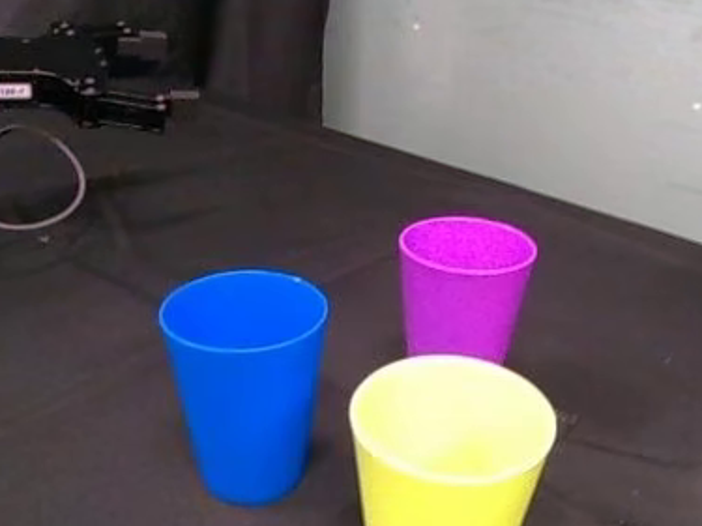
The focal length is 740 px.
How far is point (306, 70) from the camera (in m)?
0.971
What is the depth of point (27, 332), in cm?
41.3
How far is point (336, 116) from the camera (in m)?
1.157
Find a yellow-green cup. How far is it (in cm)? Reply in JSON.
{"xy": [448, 487], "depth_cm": 20.7}
